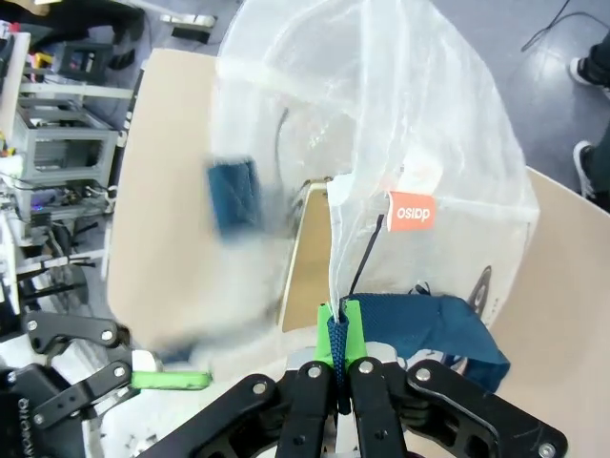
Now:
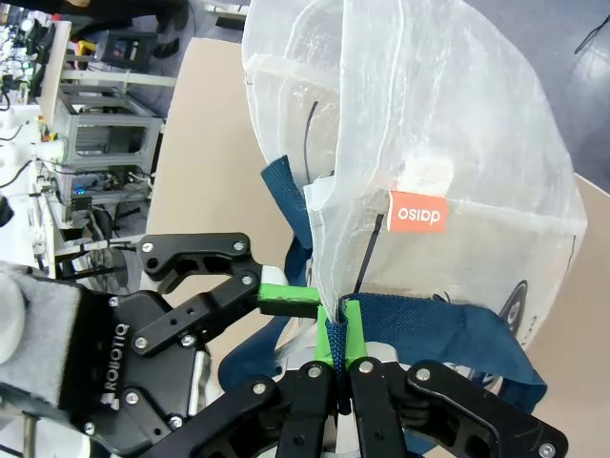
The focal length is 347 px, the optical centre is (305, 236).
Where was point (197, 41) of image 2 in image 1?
[158, 51]
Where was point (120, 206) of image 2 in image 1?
[78, 221]
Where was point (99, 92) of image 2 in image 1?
[56, 105]
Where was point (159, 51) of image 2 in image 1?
[115, 62]
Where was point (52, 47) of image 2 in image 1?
[11, 60]
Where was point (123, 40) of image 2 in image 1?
[79, 52]
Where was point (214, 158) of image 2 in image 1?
[177, 167]
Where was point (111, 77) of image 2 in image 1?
[67, 90]
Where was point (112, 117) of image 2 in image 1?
[69, 131]
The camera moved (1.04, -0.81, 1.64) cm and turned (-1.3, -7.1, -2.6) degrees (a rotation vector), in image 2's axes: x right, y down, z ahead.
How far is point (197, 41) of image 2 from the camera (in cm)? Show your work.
Match in image 1: (158, 51)
Lens distortion: too large to triangulate
Depth: about 53.5 cm
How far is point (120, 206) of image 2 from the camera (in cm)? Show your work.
Match in image 1: (78, 221)
Lens distortion: too large to triangulate
Depth: about 265.4 cm
